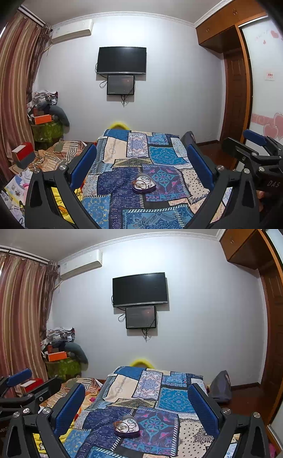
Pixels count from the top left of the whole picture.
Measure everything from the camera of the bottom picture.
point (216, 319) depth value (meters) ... 1.46
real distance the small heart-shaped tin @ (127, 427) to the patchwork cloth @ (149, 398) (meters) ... 0.36
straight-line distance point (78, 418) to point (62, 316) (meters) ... 1.97
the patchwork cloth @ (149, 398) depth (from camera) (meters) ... 0.74
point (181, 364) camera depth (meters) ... 1.62
